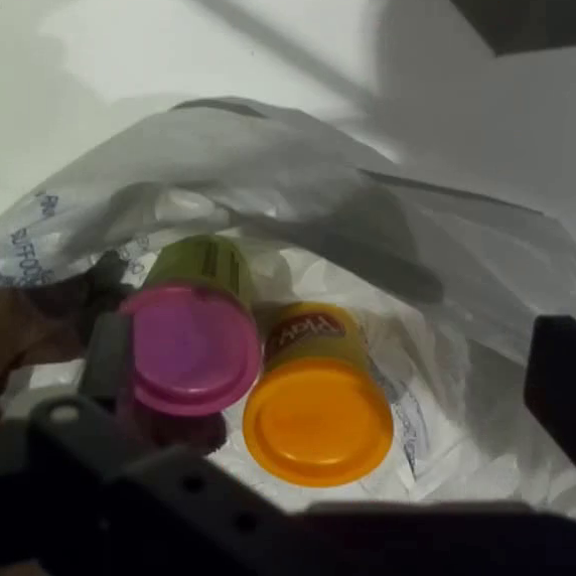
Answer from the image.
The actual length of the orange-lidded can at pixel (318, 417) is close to 0.06m.
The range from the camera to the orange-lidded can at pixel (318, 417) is 0.25m.
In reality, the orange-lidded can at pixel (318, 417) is 0.05m wide.
